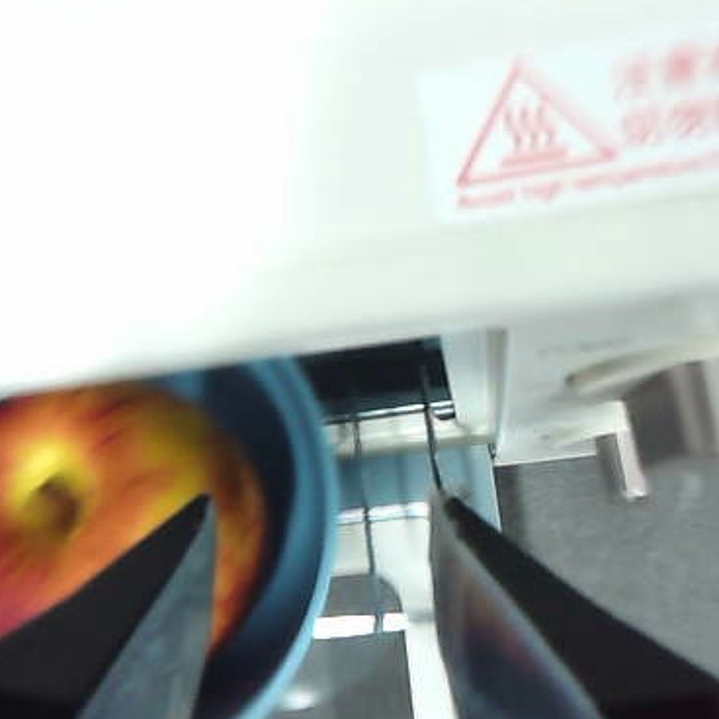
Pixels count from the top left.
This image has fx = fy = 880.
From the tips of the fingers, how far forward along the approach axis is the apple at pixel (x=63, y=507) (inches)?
1.7 inches
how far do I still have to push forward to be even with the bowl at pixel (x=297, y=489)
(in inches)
2.5 inches
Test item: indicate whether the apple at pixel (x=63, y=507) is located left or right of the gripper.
Left
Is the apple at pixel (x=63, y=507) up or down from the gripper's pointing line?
Down
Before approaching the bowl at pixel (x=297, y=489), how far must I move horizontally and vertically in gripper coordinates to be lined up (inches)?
Left: 0.3 inches / down: 1.3 inches
